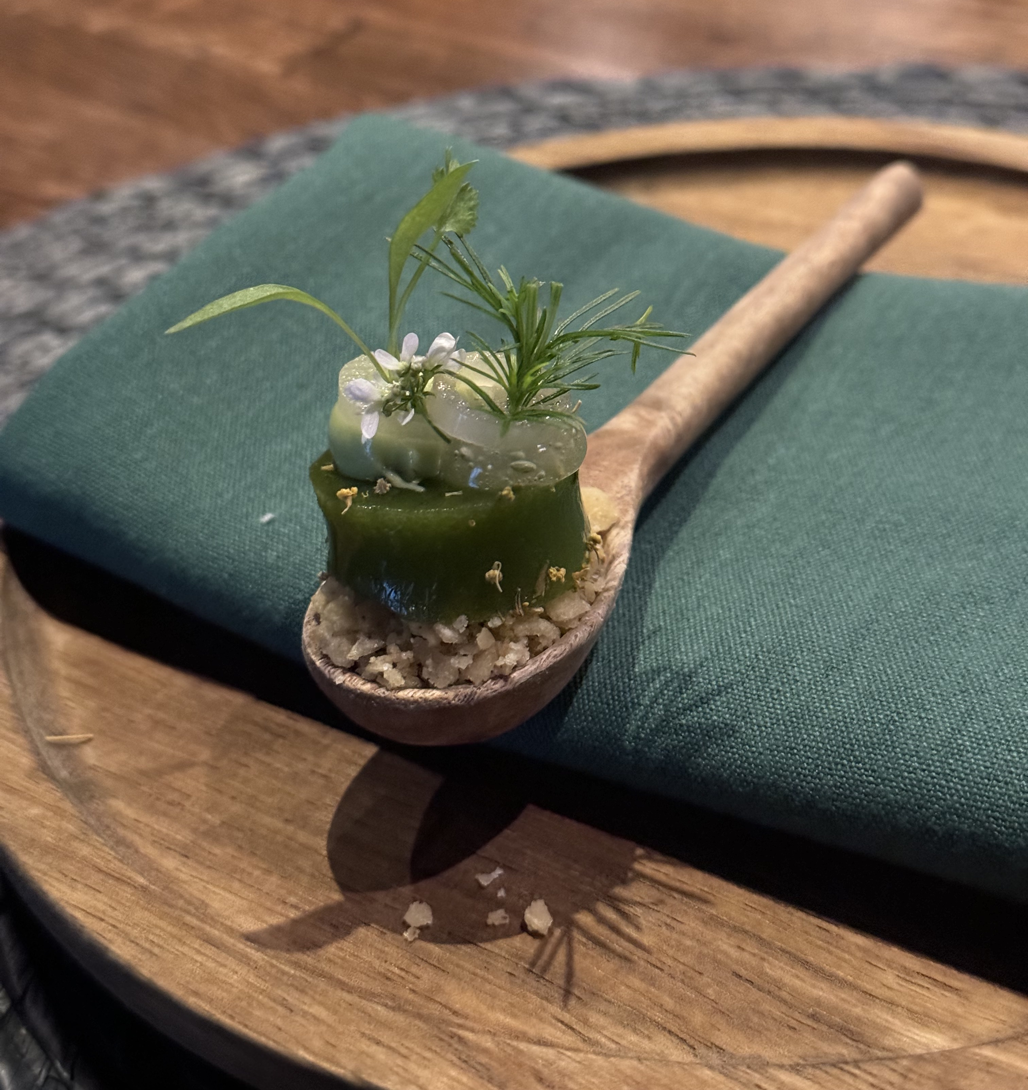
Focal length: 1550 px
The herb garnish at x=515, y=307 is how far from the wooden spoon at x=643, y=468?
4.2 cm
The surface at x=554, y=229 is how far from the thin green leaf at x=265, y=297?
10.5 cm
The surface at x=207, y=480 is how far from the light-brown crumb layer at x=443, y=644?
5.7 cm
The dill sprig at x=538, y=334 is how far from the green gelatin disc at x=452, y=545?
2.5 cm
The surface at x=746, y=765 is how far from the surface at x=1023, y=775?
3.1 cm
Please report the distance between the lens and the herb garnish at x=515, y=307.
17.0 cm
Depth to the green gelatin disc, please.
17.3 cm
